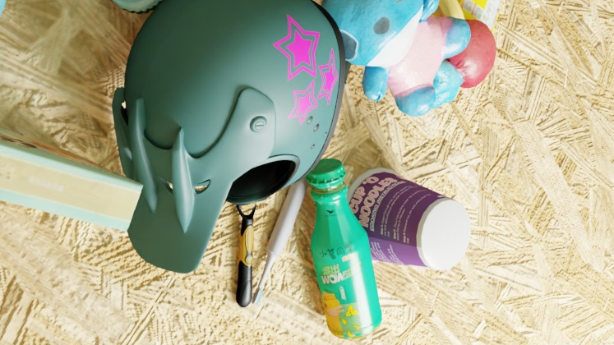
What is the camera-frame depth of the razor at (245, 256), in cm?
83.8
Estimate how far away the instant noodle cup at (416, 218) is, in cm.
91.2
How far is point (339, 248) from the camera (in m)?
0.843
